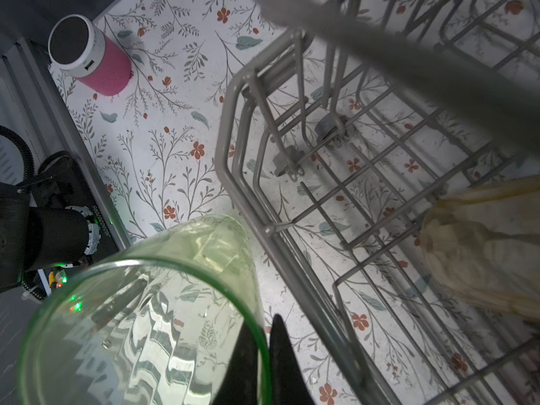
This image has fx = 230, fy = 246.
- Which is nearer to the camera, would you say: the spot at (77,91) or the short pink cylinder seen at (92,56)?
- The short pink cylinder seen at (92,56).
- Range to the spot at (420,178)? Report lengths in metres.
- 0.228 metres.
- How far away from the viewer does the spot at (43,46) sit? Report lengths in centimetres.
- 35.0 centimetres.
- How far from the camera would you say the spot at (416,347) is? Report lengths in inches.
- 8.6 inches.
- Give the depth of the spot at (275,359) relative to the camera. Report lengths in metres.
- 0.070 metres.
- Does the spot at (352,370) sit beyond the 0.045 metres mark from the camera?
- Yes.
